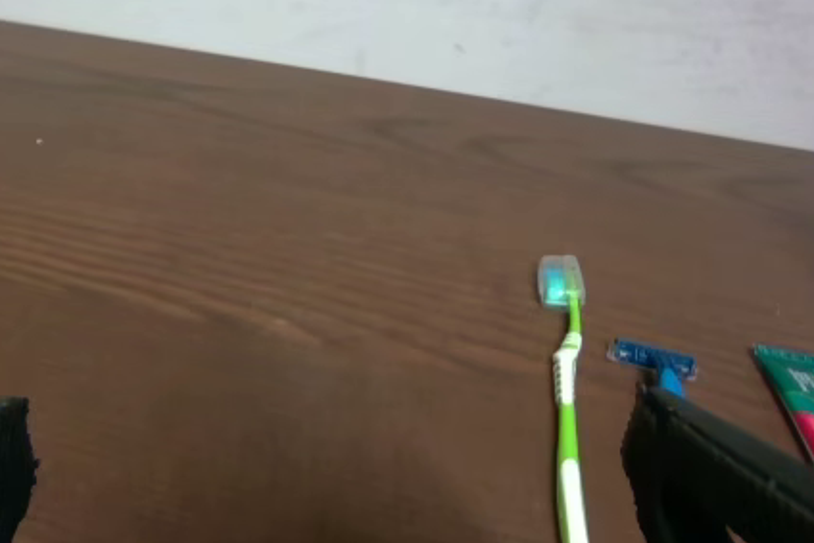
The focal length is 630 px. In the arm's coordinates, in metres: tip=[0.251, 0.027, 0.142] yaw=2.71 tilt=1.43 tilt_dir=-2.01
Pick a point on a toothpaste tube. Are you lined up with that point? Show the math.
Toothpaste tube: pixel (797, 375)
Where the gripper would land if it went straight down: below the picture
Error right in the picture ≈ 0.264 m
Error up in the picture ≈ 0.154 m
Picture right, in the arm's axes = (cos(yaw), sin(yaw)) = (cos(2.71), sin(2.71)) = (-0.908, 0.418)
Picture up, in the arm's axes = (-sin(yaw), cos(yaw)) = (-0.418, -0.908)
Move = error right × picture right + error up × picture up = 0.264 × (-0.908, 0.418) + 0.154 × (-0.418, -0.908) = (-0.304, -0.029) m
New position = tip + move = (0.251, 0.027) + (-0.304, -0.029) = (-0.053, -0.002) m
Distance to move = √((-0.304)² + (-0.029)²) = 0.305 m
Lined up (within 0.02 m)? 0.305 ≥ 0.02, so no
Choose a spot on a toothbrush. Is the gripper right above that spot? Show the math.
Toothbrush: pixel (563, 288)
Where the gripper would land if it went straight down: below the picture
Error right in the picture ≈ 0.157 m
Error up in the picture ≈ 0.208 m
Picture right, in the arm's axes = (cos(yaw), sin(yaw)) = (cos(2.71), sin(2.71)) = (-0.908, 0.418)
Picture up, in the arm's axes = (-sin(yaw), cos(yaw)) = (-0.418, -0.908)
Move = error right × picture right + error up × picture up = 0.157 × (-0.908, 0.418) + 0.208 × (-0.418, -0.908) = (-0.230, -0.123) m
New position = tip + move = (0.251, 0.027) + (-0.230, -0.123) = (0.021, -0.096) m
Distance to move = √((-0.230)² + (-0.123)²) = 0.261 m
Lined up (within 0.02 m)? 0.261 ≥ 0.02, so no
